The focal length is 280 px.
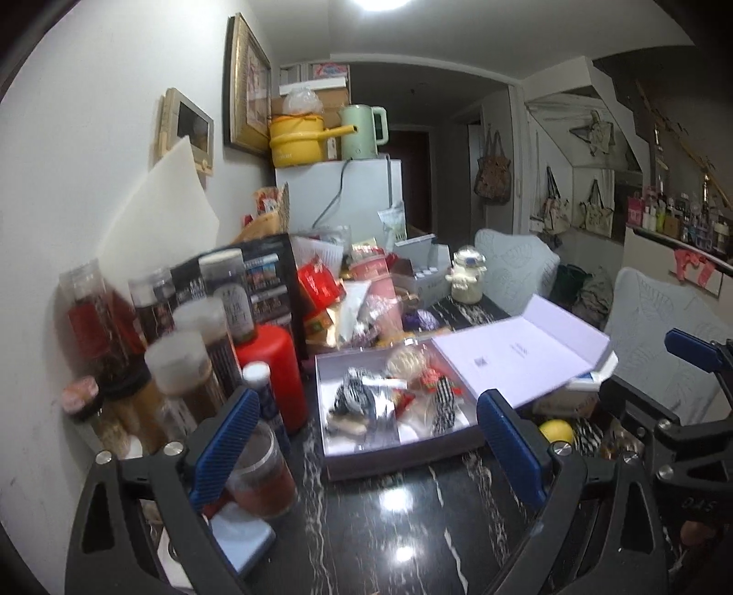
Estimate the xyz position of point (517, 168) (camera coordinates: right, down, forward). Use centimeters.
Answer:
(114.0, -105.8, 167.9)

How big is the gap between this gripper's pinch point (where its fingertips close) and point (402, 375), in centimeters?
33.4

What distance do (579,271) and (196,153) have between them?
7.950 ft

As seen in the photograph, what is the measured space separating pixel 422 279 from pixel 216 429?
69.7 cm

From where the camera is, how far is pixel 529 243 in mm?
767

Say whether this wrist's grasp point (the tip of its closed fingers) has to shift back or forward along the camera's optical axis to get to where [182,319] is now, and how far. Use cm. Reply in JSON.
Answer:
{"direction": "forward", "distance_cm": 10.4}

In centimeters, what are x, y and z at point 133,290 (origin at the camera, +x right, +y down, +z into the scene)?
(-26.2, -2.1, 23.7)

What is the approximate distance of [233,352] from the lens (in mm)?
283

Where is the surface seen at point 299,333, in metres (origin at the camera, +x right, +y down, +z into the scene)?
(-0.118, 0.043, 0.497)

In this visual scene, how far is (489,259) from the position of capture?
3.010ft

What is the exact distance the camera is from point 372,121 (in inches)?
38.45

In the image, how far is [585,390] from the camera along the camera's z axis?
33.1cm

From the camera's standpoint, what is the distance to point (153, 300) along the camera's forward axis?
249 mm

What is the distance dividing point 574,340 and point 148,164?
81.3cm

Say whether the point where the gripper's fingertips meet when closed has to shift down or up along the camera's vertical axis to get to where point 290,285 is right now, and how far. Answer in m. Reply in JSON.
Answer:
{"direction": "up", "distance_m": 0.075}

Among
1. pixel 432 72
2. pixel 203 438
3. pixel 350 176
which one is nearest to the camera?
pixel 203 438

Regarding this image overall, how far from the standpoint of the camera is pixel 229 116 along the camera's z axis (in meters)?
0.604

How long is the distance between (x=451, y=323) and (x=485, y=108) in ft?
7.900

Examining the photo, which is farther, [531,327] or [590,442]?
[531,327]

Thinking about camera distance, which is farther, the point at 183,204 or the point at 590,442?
the point at 183,204

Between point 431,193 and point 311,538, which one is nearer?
point 311,538

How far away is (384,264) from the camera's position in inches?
23.99

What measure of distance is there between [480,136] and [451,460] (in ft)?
10.802

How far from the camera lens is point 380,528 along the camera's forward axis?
9.82 inches

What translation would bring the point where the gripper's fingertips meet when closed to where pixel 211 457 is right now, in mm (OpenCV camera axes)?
(-47, 11, -61)

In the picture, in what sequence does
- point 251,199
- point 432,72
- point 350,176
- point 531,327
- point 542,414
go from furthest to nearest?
point 432,72, point 350,176, point 251,199, point 531,327, point 542,414

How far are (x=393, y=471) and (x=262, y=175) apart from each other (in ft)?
3.878
